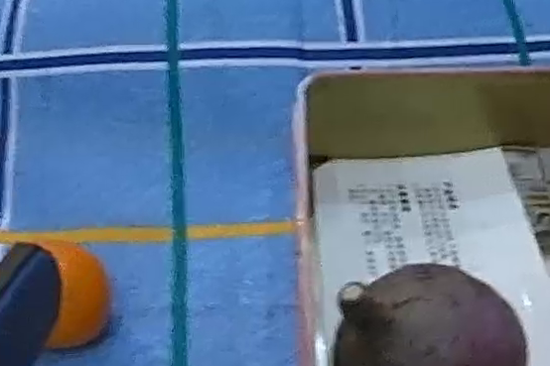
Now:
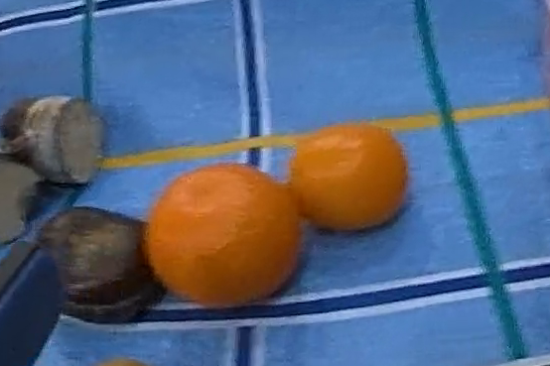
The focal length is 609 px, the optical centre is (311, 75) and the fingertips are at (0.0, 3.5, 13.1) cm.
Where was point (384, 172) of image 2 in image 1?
[85, 292]
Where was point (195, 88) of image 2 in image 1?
out of view
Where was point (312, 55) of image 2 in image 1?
[63, 148]
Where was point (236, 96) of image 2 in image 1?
out of view
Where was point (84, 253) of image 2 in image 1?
out of view
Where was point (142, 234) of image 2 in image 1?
out of view
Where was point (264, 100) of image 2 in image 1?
[8, 192]
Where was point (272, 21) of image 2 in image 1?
[29, 109]
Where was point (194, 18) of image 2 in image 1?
out of view
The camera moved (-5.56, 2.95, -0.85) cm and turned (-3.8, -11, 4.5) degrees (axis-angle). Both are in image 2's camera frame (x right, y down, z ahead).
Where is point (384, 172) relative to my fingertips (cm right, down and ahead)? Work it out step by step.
In image 1: (85, 292)
Lens distortion: too large to triangulate
Depth: about 18.8 cm
Right of the camera = (x - centre x) * depth / focal length = (384 - 311) * 18.8 / 609 = 2.3 cm
Down from the camera = (y - centre y) * depth / focal length = (172 - 75) * 18.8 / 609 = 3.0 cm
From the fingertips = (right, down, depth) - fingertips = (2.3, 3.0, 18.8) - (0.0, 3.5, 13.1) = (2.3, -0.5, 5.7) cm
Between the fingers? no
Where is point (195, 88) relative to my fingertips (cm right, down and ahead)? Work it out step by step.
In image 1: out of view, so can't triangulate
Depth: about 26.2 cm
Right of the camera = (x - centre x) * depth / focal length = (195 - 311) * 26.2 / 609 = -5.0 cm
Down from the camera = (y - centre y) * depth / focal length = (88 - 75) * 26.2 / 609 = 0.6 cm
From the fingertips = (right, down, depth) - fingertips = (-5.0, 0.6, 26.2) - (0.0, 3.5, 13.1) = (-5.0, -2.9, 13.1) cm
Between the fingers? no
